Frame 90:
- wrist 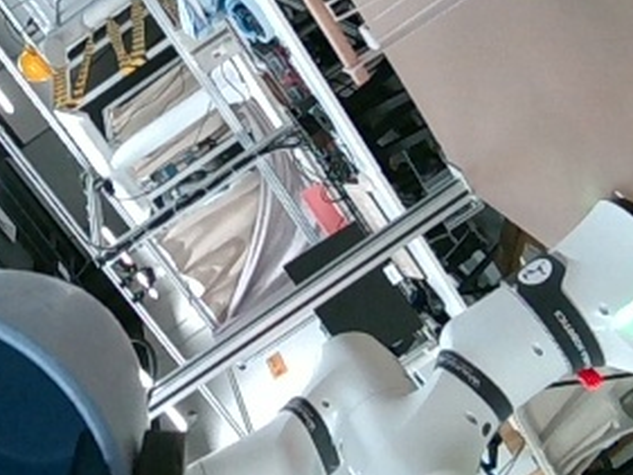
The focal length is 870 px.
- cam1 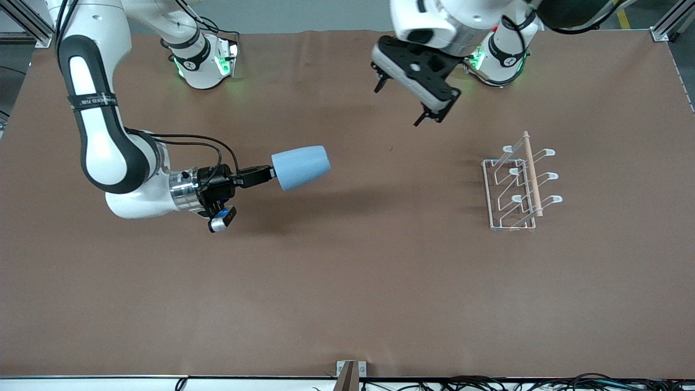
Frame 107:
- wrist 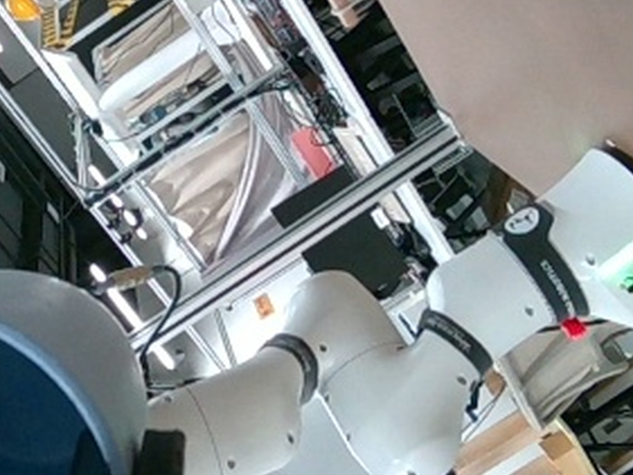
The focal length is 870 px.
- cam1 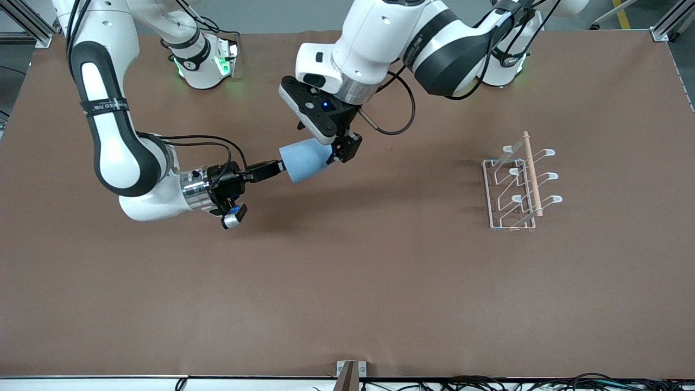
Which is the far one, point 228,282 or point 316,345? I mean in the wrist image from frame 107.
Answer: point 228,282
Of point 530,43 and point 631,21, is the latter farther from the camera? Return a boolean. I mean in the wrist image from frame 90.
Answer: false
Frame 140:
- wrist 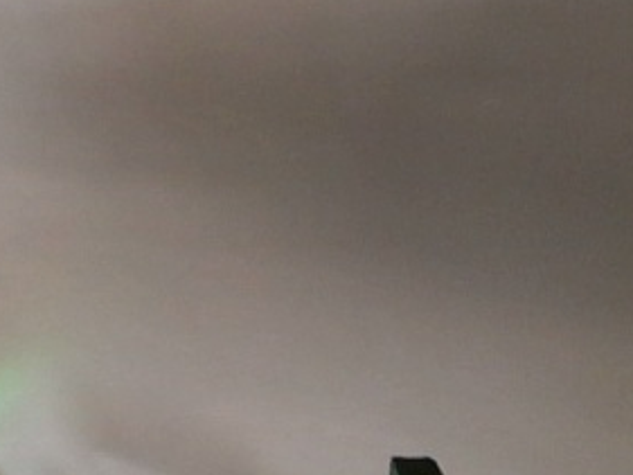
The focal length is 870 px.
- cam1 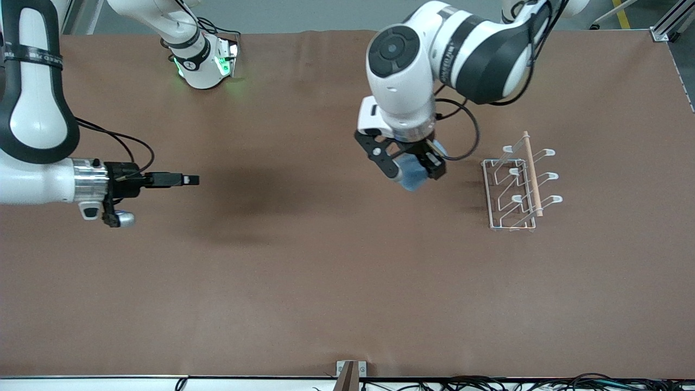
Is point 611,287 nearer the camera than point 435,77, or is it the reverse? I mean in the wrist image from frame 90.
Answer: point 611,287
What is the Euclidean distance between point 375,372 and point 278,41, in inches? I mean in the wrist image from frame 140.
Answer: 8.3 inches
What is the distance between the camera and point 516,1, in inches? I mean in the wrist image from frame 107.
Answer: 37.6 inches
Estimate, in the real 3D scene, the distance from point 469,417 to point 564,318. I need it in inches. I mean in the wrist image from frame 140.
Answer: 3.9 inches
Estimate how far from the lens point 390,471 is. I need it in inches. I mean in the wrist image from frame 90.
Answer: 35.6 inches
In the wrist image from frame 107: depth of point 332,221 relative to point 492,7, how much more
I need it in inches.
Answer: 26.4 inches
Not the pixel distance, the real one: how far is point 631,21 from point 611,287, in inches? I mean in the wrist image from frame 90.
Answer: 13.0 inches
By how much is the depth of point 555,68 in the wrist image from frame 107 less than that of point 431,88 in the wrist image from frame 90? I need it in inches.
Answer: 19.7 inches
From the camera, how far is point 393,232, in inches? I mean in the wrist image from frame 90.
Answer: 67.9 inches
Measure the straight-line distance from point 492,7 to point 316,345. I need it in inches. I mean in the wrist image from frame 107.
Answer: 17.7 inches
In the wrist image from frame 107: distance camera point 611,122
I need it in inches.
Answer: 37.1 inches
